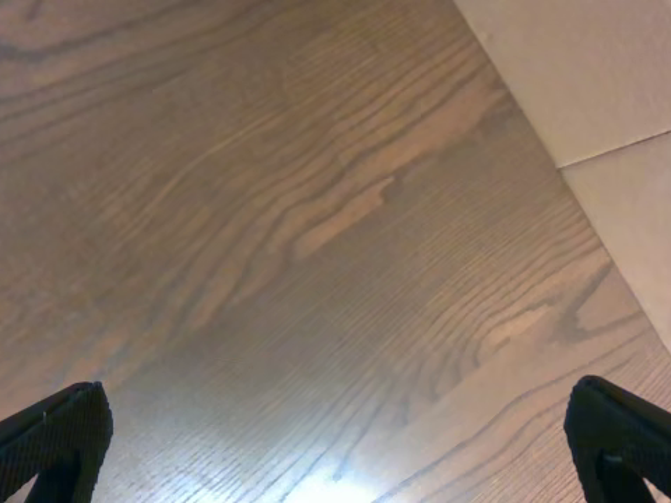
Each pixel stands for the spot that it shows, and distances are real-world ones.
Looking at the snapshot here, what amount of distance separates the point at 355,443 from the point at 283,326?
12.4 centimetres

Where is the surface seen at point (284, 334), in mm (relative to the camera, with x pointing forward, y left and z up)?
(397, 45, -73)

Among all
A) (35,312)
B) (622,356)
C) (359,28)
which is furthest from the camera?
(622,356)

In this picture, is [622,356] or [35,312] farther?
[622,356]

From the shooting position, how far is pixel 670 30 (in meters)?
0.30

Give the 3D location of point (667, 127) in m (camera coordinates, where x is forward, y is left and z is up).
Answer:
(0.345, -0.251, 0.094)

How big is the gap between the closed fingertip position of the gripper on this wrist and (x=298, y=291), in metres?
0.31

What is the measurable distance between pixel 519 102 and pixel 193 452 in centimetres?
44.8

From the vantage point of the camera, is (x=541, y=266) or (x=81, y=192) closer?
(x=81, y=192)

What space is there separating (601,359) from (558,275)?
0.10 meters

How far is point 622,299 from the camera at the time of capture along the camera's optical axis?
1.552ft

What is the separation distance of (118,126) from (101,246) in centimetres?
10.2

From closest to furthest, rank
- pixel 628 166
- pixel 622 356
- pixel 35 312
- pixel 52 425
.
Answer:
pixel 52 425
pixel 35 312
pixel 628 166
pixel 622 356

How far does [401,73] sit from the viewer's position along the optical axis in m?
0.43

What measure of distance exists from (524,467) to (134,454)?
1.171 ft

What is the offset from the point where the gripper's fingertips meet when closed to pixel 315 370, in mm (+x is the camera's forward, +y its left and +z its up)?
(306, 16, -71)

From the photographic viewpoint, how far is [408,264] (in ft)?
1.39

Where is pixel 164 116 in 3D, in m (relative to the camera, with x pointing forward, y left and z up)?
(0.385, 0.147, 0.116)

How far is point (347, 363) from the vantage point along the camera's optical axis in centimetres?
40.7

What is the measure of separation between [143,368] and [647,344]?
0.50 metres

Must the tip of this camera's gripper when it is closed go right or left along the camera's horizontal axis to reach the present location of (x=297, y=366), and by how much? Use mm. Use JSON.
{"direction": "left", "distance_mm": 32}

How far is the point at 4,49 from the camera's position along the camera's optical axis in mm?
360

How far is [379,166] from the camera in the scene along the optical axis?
42.4cm

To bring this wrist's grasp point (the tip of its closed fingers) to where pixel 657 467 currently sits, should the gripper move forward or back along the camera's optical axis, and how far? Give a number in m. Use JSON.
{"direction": "back", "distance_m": 0.022}

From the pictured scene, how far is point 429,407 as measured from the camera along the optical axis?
0.42 metres

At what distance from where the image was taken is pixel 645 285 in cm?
45.6

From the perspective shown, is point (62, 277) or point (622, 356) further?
point (622, 356)
